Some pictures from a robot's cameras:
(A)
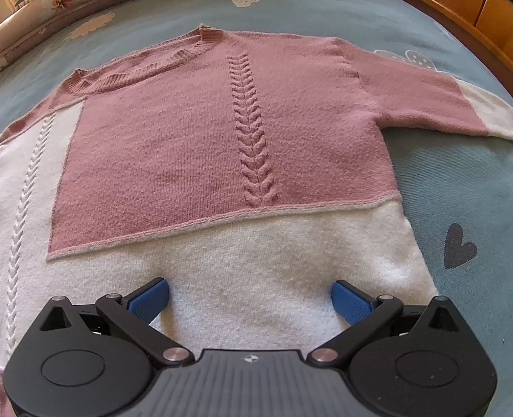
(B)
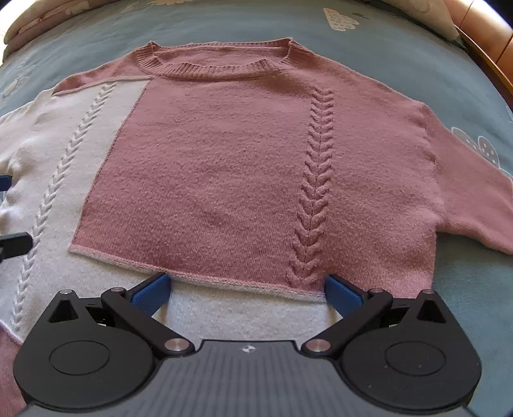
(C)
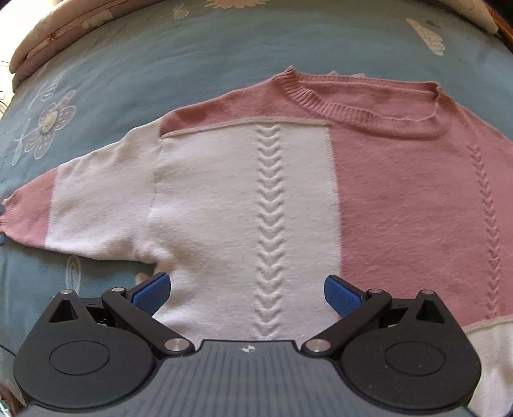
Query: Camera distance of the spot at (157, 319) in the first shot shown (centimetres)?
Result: 12.8 cm.
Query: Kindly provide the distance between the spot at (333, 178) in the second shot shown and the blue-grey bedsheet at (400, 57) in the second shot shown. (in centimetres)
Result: Estimated: 31.2 cm.
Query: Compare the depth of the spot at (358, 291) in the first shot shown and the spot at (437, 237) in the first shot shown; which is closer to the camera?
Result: That's the spot at (358, 291) in the first shot shown.
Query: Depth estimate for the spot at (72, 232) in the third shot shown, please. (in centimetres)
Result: That's 22.3 cm.
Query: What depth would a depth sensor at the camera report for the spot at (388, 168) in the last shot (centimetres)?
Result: The depth is 18.0 cm.
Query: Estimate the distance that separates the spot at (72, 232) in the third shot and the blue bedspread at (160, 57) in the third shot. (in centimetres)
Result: They're about 29.0 cm apart.
